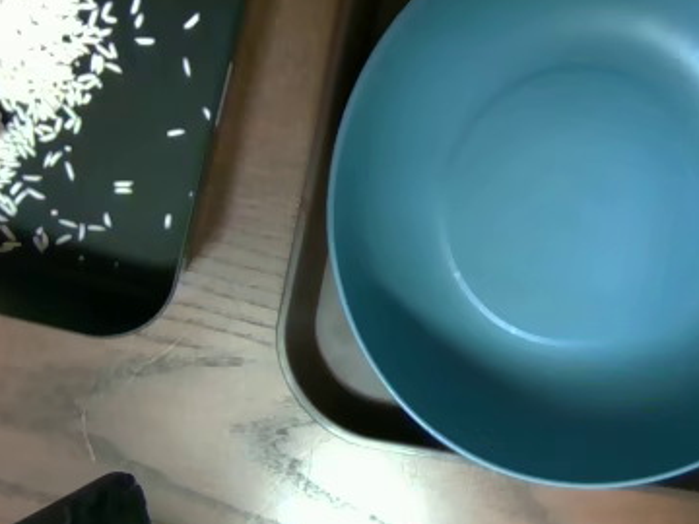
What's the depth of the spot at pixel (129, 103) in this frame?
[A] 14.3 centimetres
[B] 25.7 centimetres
[B]
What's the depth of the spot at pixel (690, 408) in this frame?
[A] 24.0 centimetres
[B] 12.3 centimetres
[A]
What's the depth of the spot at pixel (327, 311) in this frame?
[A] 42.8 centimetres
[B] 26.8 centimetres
[B]
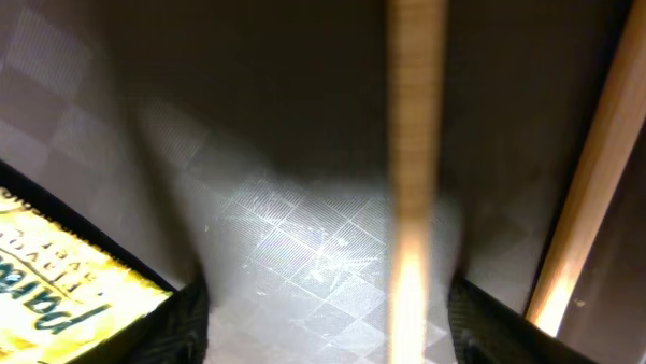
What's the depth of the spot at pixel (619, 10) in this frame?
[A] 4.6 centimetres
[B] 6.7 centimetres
[B]
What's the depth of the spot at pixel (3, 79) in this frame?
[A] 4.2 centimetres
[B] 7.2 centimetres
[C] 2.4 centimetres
[B]
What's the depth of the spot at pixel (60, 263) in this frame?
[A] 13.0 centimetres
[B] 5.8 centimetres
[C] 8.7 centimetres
[C]
